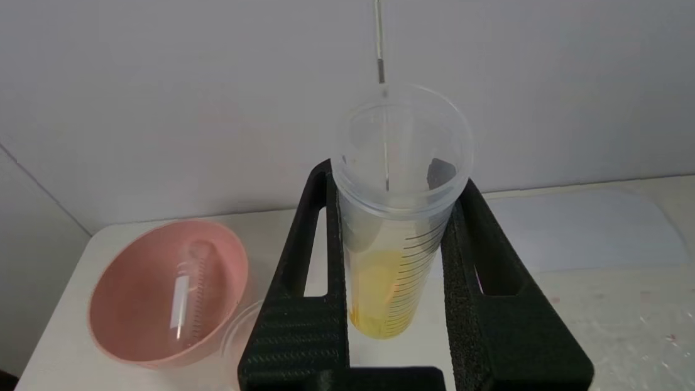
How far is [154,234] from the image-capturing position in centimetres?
43.2

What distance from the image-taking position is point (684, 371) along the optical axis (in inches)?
13.82

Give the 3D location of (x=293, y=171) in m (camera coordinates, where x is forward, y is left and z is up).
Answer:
(0.475, 0.062, 0.028)

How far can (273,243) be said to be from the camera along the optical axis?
1.629 ft

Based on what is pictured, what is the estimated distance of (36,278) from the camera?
0.621 metres

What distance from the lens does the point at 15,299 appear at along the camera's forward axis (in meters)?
0.665

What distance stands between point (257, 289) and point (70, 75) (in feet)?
0.915

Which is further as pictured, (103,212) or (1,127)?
(103,212)

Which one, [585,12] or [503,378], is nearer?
[503,378]

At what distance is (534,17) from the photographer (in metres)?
0.338

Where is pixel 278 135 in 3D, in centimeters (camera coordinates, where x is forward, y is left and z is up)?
(43.2, 7.4, 6.4)

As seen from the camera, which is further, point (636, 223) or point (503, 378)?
point (636, 223)

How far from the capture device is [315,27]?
0.341 metres

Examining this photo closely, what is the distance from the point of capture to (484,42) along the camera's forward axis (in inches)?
13.98

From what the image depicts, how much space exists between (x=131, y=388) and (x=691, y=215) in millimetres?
632

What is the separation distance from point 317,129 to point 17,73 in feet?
0.902

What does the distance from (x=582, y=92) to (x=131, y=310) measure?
1.664ft

